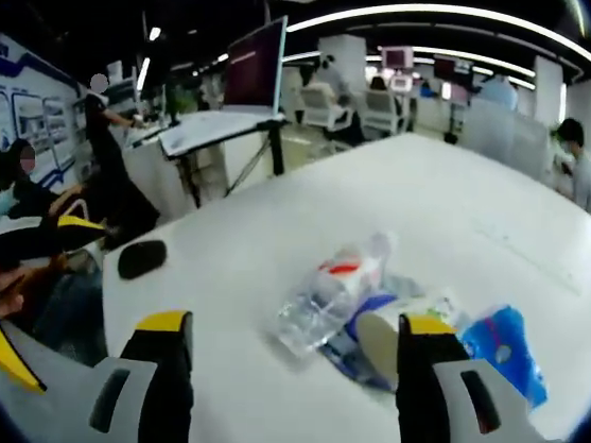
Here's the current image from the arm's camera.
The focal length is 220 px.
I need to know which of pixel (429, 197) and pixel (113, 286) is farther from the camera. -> Pixel (429, 197) is more distant.
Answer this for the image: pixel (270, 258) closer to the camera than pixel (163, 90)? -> Yes
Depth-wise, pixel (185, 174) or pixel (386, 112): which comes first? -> Pixel (185, 174) is the nearer one.
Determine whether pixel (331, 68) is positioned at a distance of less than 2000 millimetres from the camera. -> No
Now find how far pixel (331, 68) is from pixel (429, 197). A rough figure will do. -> The distance is about 3369 millimetres.
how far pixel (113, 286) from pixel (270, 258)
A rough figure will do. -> Just about 271 millimetres.
